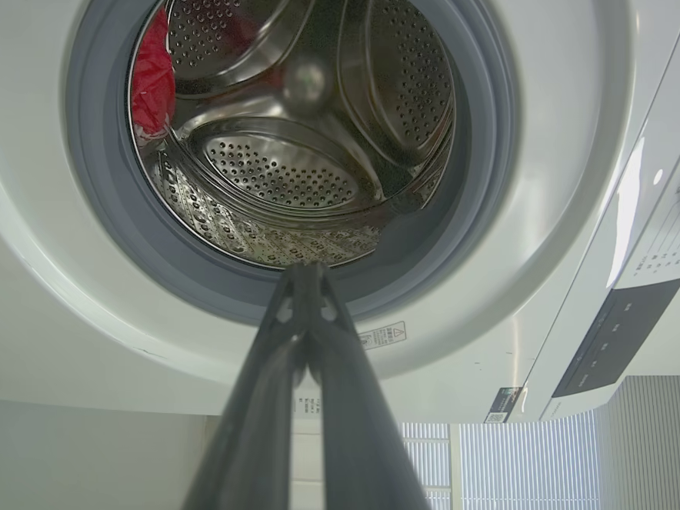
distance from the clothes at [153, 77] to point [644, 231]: 47.9 centimetres
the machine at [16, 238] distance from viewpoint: 31.0 centimetres
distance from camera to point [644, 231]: 32.1 centimetres
